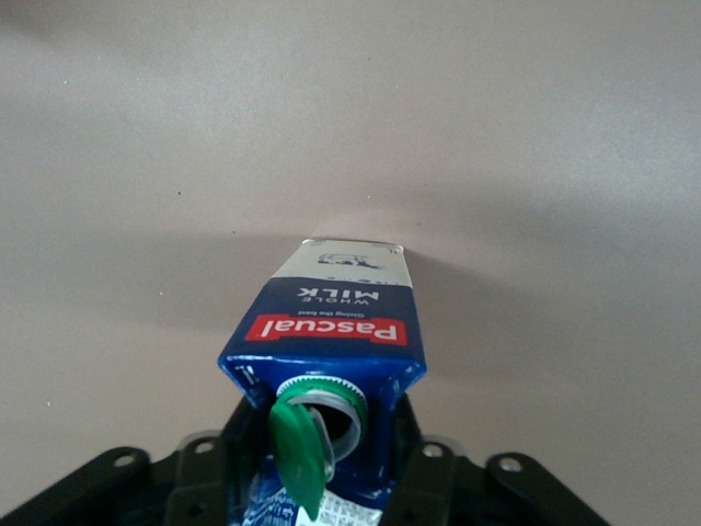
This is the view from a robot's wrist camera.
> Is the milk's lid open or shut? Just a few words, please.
Open, flipped back
> Let me know how far beyond the carton @ x=330, y=330 the spot at x=196, y=385 sits along the viewing direction. I need it in centimetres.
20.2 centimeters
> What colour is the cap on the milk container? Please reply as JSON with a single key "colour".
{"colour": "green"}
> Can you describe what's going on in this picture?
A blue and white carton of Pascual whole milk is held between the black jaws of a gripper, seen from above. Behind it is a plain, greyish-beige surface with soft shadows and a few tiny specks.
